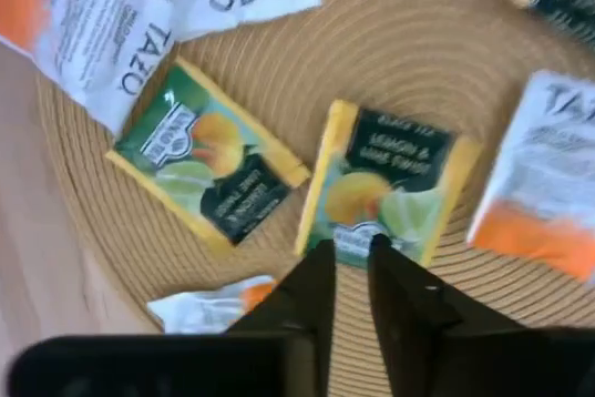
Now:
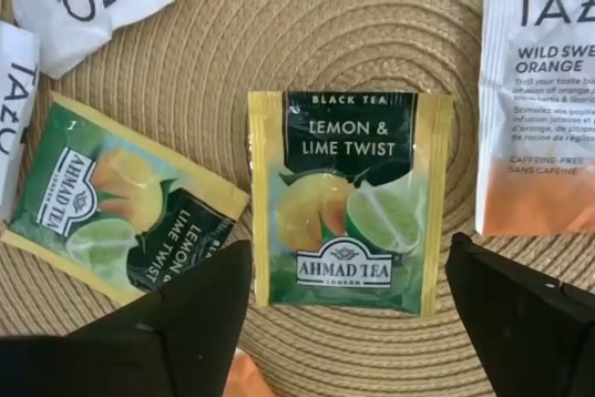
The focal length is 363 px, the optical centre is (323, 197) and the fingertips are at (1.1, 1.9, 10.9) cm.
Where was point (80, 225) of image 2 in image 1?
[173, 161]
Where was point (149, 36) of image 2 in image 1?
[264, 29]
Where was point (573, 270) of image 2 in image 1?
[521, 282]
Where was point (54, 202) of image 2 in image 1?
[158, 140]
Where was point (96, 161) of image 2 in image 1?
[199, 117]
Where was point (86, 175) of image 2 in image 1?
[189, 126]
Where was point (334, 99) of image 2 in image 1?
[396, 121]
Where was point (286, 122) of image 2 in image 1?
[356, 128]
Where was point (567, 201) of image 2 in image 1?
[534, 238]
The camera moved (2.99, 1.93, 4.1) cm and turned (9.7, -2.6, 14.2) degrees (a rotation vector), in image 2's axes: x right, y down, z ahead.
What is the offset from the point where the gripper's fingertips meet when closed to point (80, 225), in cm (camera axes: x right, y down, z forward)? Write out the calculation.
In image 1: (173, 161)
Lens distortion: small
Corrected for the turn = (173, 161) rotated by (-9.7, 2.6, -14.2) degrees = (194, 258)
Disparity in x = 194 − 80 = 114 px
Pixels from centre = 194 − 323 = -129 px
Depth = (focal length × move right − pixels from centre × move ahead) ÷ disparity = (363 × 2.99 − (-129) × 4.1) ÷ 114 = (1085.37 − (-528.9)) ÷ 114 = 1614.27 ÷ 114 = 14.2 cm
Right of the camera = (x − centre x) × depth ÷ focal length = (80 − 323) × 14.2 ÷ 363 = -9.5 cm
Down from the camera = (y − centre y) × depth ÷ focal length = (225 − 197) × 14.2 ÷ 363 = 1.1 cm
From the fingertips = (right, down, depth) − fingertips = (-9.5, 1.1, 14.2) − (1.1, 1.9, 10.9) = (-10.6, -0.8, 3.3) cm
If I closed now, would that point be between the fingertips? no
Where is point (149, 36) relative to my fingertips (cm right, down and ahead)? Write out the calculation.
In image 1: (264, 29)
Lens distortion: small
Corrected for the turn = (264, 29) rotated by (-9.7, 2.6, -14.2) degrees = (254, 115)
Disparity in x = 254 − 149 = 105 px
Pixels from centre = 254 − 323 = -69 px
Depth = (focal length × move right − pixels from centre × move ahead) ÷ disparity = (363 × 2.99 − (-69) × 4.1) ÷ 105 = (1085.37 − (-282.9)) ÷ 105 = 1368.27 ÷ 105 = 13.0 cm
Right of the camera ≈ -6.3 cm
Down from the camera ≈ -5.9 cm
From the fingertips = (right, down, depth) − fingertips = (-6.3, -5.9, 13.0) − (1.1, 1.9, 10.9) = (-7.4, -7.8, 2.1) cm
If I closed now, would that point be between the fingertips? no
